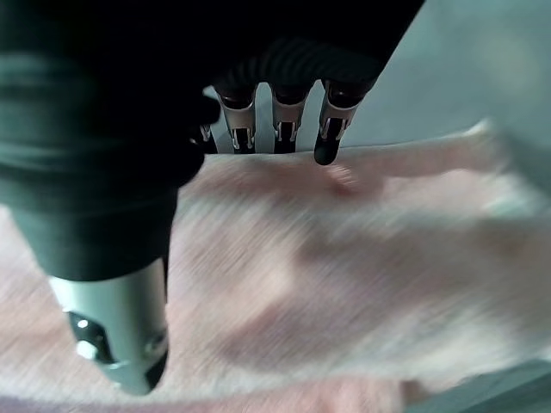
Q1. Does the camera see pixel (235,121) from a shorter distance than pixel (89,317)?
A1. nope

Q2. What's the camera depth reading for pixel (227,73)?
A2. ~6.8cm

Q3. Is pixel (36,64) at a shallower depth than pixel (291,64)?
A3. yep

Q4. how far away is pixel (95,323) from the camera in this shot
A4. ~7.0cm

